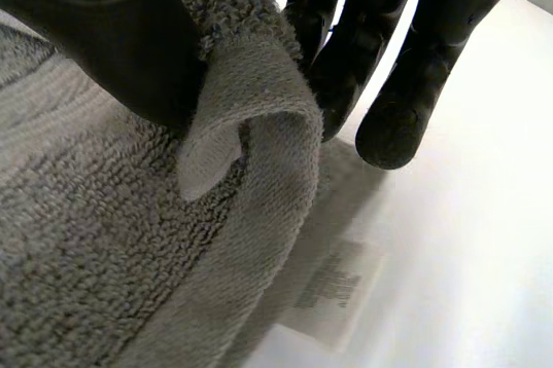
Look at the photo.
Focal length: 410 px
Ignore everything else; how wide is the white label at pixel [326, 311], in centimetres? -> 2.1 cm
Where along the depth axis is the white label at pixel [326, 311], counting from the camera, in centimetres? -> 14.9 cm
